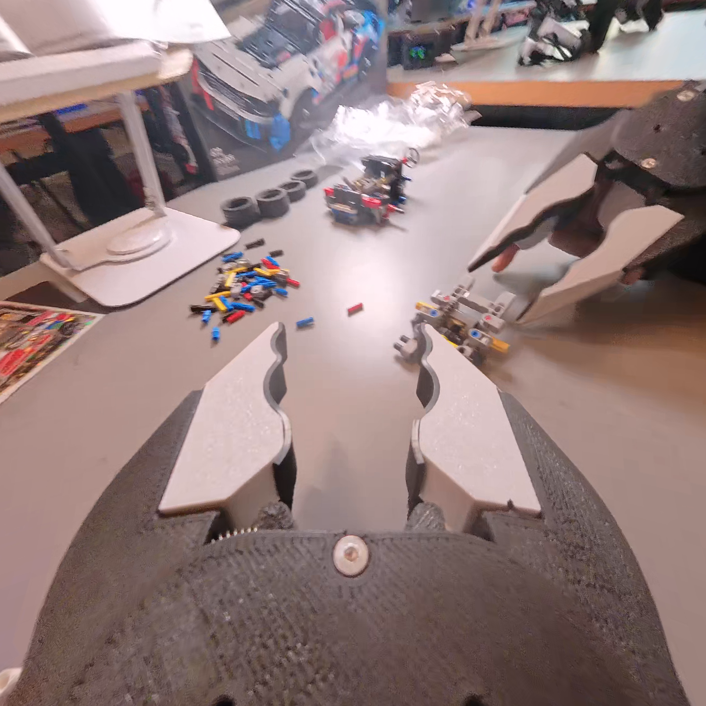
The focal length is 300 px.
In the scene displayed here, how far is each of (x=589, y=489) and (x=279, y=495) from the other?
71mm

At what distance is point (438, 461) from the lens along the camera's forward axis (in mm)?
71

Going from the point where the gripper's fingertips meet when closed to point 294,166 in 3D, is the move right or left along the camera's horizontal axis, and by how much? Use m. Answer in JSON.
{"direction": "left", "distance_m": 0.103}

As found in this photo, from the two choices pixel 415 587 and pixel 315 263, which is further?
pixel 315 263

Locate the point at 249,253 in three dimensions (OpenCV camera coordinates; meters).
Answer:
(-0.119, -0.114, 0.341)

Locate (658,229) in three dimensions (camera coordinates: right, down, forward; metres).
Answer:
(0.185, -0.075, 0.179)

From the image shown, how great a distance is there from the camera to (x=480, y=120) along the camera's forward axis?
0.592 meters

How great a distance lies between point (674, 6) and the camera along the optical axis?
4.089 ft

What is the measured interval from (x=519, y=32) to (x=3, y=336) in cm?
163.3

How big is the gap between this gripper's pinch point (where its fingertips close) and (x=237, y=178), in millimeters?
504

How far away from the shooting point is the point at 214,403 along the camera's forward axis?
86mm

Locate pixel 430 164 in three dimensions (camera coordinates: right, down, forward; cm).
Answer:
(12.3, -30.0, 47.1)

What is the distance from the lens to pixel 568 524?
0.192ft

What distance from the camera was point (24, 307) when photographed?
308mm

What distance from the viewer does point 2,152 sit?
1.018 meters

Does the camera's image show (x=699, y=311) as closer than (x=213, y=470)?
No

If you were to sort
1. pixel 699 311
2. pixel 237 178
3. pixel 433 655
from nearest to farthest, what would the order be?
pixel 433 655 → pixel 699 311 → pixel 237 178

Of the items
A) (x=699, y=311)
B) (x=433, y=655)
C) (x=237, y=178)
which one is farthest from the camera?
(x=237, y=178)

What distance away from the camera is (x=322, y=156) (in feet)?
1.719

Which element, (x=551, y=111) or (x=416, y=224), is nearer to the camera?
(x=416, y=224)

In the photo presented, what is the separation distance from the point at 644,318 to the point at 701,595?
17.7 centimetres

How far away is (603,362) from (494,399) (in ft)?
0.561

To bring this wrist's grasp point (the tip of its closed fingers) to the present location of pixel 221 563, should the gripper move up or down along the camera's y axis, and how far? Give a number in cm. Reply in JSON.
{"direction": "down", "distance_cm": 4.9}

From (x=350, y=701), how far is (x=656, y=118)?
1.005ft

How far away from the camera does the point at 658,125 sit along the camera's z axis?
184 millimetres

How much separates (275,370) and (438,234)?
294 millimetres

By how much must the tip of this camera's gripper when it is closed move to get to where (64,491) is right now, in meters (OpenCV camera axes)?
(-0.172, 0.097, 0.024)
